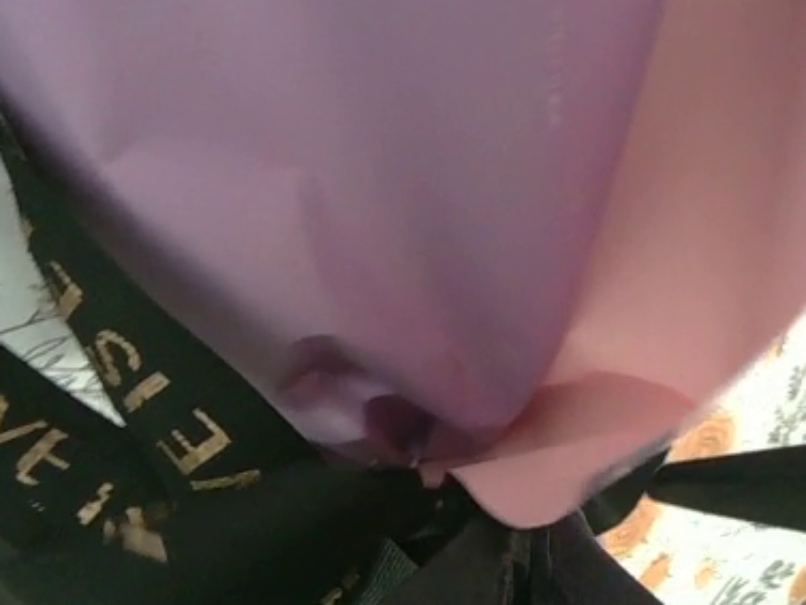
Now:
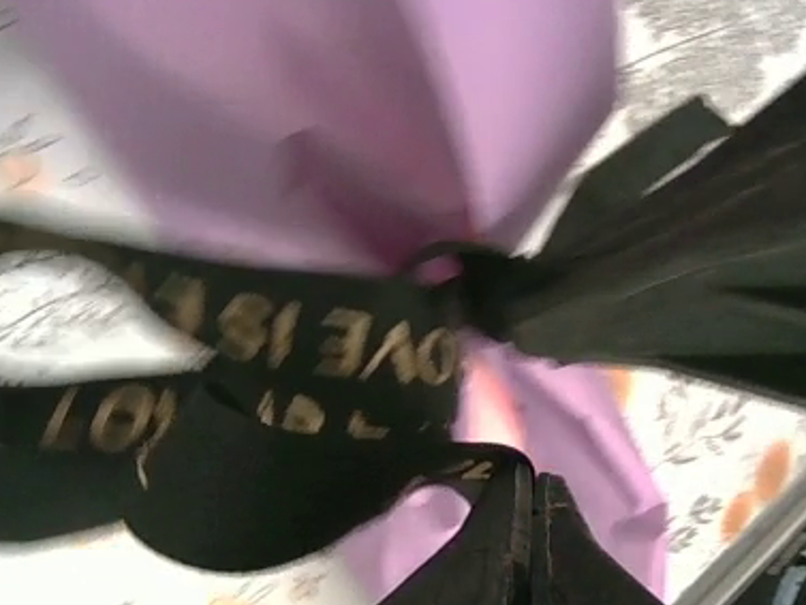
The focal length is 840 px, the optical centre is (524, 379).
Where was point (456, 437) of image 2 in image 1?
out of view
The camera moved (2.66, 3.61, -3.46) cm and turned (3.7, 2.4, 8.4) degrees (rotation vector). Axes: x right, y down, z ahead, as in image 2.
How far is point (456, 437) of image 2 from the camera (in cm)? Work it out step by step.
In image 1: out of view, so can't triangulate
Estimated depth ~ 15.9 cm
